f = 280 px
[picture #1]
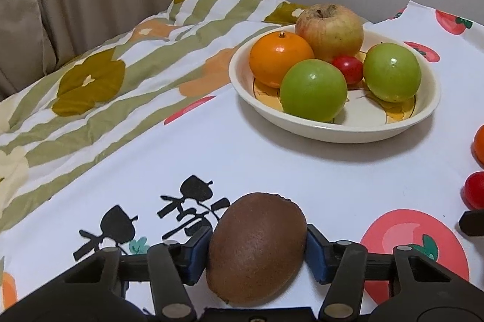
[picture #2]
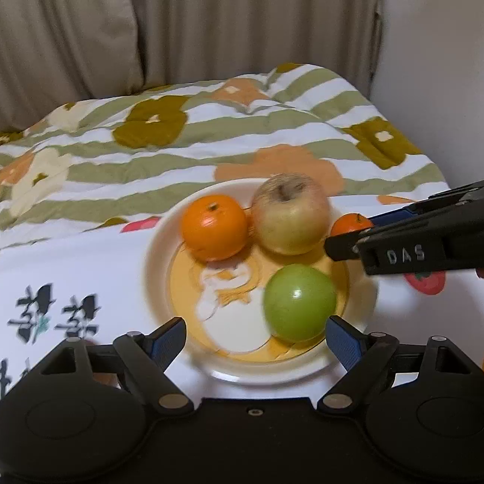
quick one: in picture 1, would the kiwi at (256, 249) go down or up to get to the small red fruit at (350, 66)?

Up.

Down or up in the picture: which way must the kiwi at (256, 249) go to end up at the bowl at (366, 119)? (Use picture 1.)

Up.

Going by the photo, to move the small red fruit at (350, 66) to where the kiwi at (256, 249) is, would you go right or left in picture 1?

Left.

